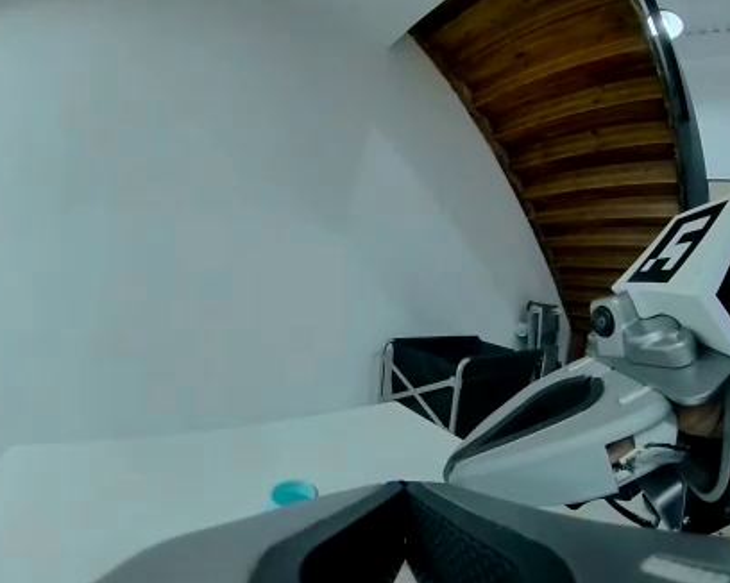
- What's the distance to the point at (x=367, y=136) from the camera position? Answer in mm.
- Approx. 1328 mm
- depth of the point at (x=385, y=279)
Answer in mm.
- Approx. 1396 mm
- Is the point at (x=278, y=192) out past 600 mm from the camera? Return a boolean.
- True
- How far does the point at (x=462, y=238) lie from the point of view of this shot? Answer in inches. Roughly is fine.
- Approx. 66 in
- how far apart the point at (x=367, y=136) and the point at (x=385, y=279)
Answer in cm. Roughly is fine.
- Approx. 73 cm
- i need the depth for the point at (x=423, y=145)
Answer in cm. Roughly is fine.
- Approx. 150 cm
